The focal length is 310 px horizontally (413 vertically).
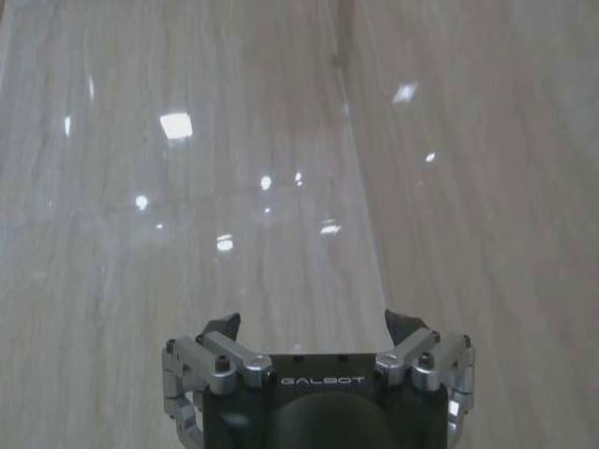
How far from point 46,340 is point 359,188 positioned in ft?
2.71

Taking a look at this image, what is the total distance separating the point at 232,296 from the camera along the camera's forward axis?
752 millimetres

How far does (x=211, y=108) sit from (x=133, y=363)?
55.7cm

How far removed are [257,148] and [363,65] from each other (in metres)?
0.33

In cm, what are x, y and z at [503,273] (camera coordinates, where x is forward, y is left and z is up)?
(35.8, -23.7, -3.8)

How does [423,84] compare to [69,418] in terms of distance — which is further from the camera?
[69,418]

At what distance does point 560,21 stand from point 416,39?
10.32 inches

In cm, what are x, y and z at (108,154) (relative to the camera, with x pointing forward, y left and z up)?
(83.6, 55.0, 16.1)

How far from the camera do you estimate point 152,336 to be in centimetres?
71.6

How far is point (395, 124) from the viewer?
0.61 meters

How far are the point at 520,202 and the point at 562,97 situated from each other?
0.09 meters

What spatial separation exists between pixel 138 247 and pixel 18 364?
0.32 meters

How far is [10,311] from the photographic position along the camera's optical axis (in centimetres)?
71.3

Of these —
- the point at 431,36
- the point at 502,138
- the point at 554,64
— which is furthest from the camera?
the point at 431,36

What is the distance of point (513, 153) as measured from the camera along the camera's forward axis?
1.076 ft

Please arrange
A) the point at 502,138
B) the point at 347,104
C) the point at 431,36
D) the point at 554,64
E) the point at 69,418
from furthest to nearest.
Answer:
the point at 347,104 > the point at 69,418 > the point at 431,36 > the point at 502,138 > the point at 554,64

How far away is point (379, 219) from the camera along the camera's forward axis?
753 millimetres

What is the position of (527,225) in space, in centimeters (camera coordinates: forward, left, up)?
(31.8, -23.7, 0.4)

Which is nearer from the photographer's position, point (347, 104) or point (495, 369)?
point (495, 369)

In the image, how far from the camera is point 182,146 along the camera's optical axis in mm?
855

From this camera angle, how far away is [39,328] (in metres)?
0.71

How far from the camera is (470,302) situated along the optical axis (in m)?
0.42

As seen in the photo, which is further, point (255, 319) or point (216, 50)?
point (216, 50)
